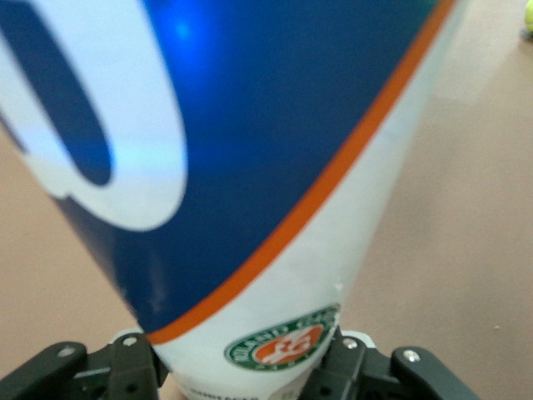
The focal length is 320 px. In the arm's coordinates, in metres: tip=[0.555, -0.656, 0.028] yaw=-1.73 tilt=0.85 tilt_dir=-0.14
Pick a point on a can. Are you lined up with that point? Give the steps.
Can: pixel (250, 126)
Spot straight below the gripper: (252, 344)
Offset right in the picture ~ 0.013 m
Offset up in the picture ~ -0.021 m (measured parallel to the ground, though from here the point appears above the landing spot)
Picture right, in the arm's axes = (cos(yaw), sin(yaw)) = (cos(-1.73), sin(-1.73)) = (-0.159, -0.987)
Picture up, in the arm's axes = (-sin(yaw), cos(yaw)) = (0.987, -0.159)
Move = offset right * picture right + offset up * picture up = 0.013 * (-0.159, -0.987) + (-0.021) * (0.987, -0.159) = (-0.023, -0.009) m
Target = tip + move = (0.555, -0.656) + (-0.023, -0.009) = (0.532, -0.665) m
Distance to move = sqrt((-0.023)**2 + (-0.009)**2) = 0.025 m
Lined up (within 0.02 m)? 0.025 >= 0.02, so no
